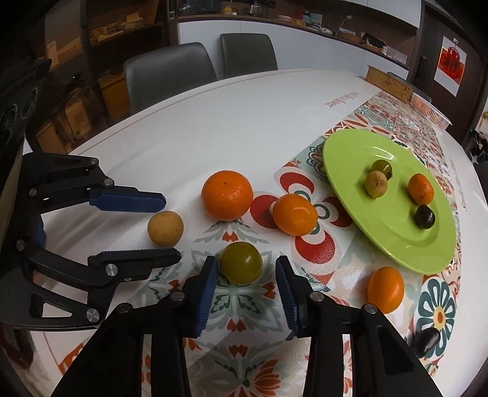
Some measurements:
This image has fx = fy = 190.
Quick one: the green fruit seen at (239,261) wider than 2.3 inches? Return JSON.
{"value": false}
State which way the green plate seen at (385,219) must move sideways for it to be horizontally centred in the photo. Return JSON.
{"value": "left"}
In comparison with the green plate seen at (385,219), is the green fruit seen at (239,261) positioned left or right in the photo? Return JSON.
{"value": "left"}
